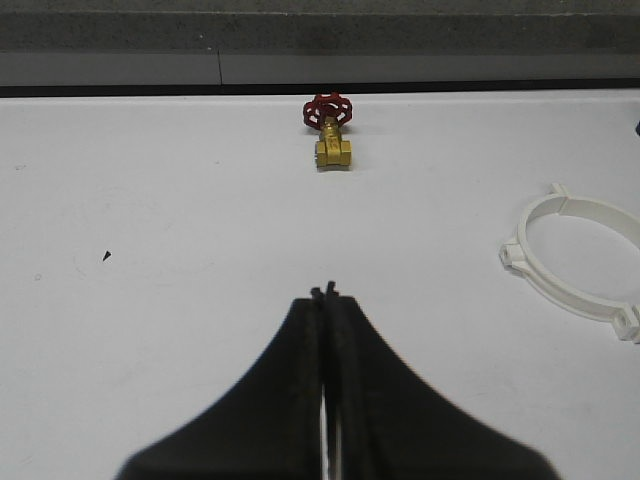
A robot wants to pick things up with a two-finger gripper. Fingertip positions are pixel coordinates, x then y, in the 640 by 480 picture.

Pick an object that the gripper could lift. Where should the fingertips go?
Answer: [[309, 133], [353, 137]]

